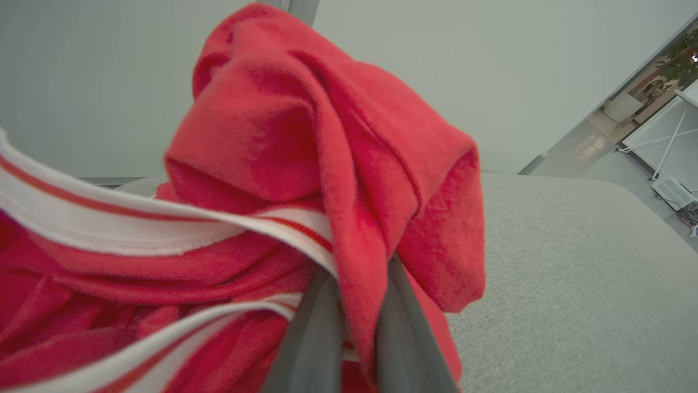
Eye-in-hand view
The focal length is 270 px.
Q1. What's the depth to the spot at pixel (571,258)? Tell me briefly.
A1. That's 31.5 cm.

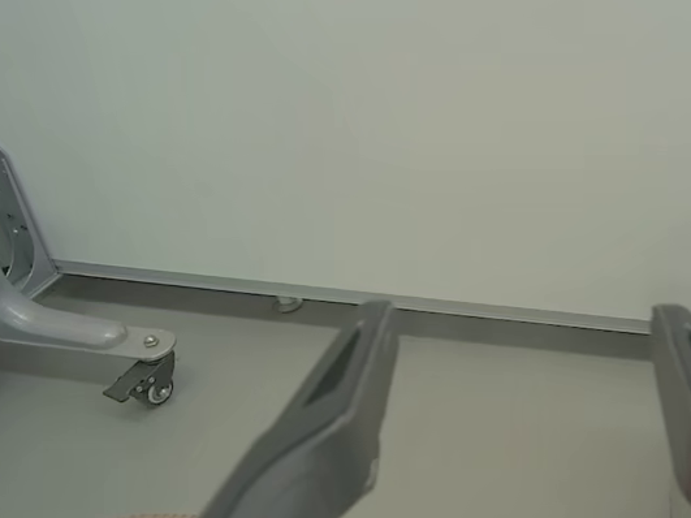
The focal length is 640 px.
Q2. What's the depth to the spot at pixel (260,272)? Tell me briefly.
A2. That's 84.3 cm.

